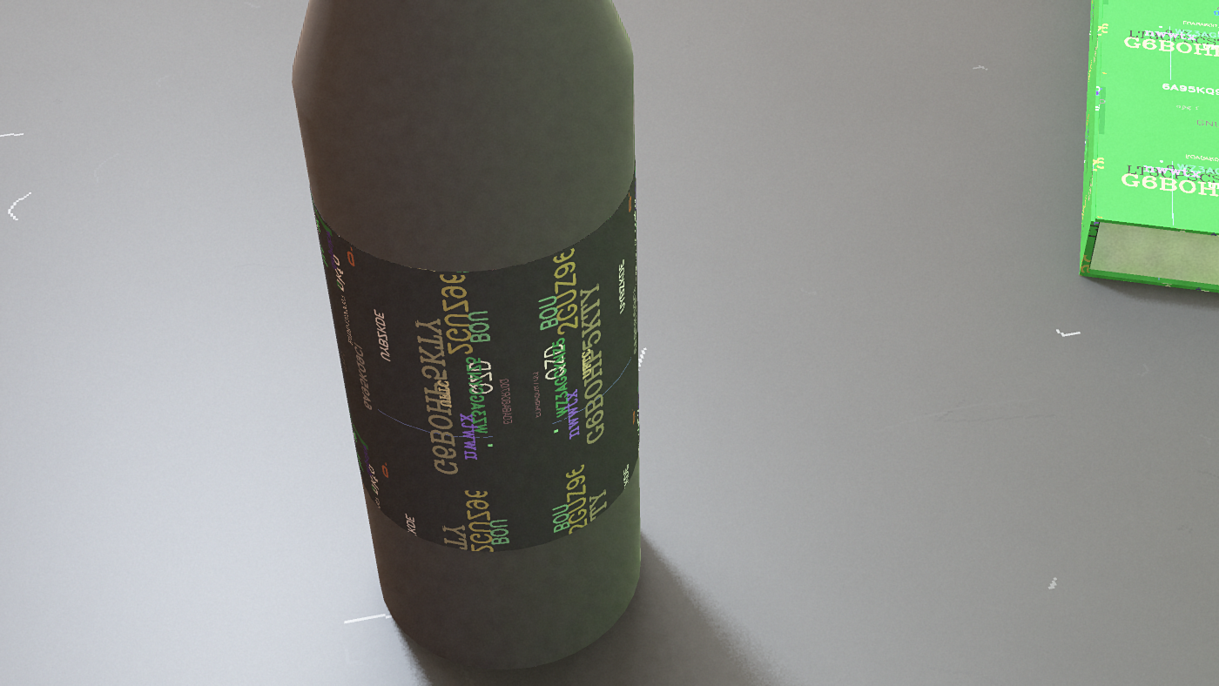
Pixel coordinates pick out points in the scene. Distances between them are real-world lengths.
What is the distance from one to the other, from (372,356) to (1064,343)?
0.671ft

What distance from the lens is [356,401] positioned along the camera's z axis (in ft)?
1.138

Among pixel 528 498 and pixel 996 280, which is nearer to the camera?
pixel 528 498

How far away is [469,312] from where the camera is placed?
31.2 cm

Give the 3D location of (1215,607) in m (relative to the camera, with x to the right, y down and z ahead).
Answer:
(0.135, 0.059, 0.393)

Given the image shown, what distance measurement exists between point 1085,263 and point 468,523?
203 millimetres

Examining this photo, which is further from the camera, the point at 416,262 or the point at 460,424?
the point at 460,424

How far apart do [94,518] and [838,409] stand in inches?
7.15

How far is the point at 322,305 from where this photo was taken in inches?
18.56

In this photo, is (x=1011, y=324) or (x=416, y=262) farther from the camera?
(x=1011, y=324)

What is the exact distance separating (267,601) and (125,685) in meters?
0.036

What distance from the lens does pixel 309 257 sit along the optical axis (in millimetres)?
486

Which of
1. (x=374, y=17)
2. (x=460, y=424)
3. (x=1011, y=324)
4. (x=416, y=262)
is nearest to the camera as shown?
(x=374, y=17)

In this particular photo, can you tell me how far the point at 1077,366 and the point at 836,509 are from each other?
8.0 centimetres

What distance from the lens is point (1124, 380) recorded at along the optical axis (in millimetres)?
444

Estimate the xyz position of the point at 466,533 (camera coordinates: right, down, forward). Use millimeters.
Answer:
(-29, 38, 353)

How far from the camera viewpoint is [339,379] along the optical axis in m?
0.451

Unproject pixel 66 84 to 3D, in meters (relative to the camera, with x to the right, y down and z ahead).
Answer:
(-0.168, -0.080, 0.548)

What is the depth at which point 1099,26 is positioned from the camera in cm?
52.5

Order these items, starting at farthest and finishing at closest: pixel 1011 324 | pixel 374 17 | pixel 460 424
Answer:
pixel 1011 324, pixel 460 424, pixel 374 17

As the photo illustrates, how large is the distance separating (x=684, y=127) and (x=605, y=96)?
229mm

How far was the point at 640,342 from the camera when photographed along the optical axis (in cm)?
45.8

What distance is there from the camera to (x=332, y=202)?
0.308 meters
